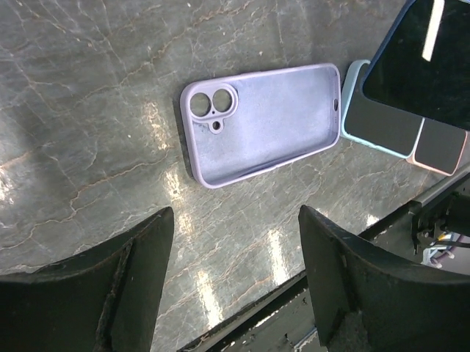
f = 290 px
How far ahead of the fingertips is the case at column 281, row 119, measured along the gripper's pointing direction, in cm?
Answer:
11.3 cm.
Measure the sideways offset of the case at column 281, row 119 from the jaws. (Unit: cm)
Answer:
Right 3.8 cm.
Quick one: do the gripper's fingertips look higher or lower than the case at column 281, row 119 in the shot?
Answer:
Lower.
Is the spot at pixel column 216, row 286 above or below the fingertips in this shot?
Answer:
Below.
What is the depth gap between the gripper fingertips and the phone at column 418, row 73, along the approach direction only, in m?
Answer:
0.083 m.
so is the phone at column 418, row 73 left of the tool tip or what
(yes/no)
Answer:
No.
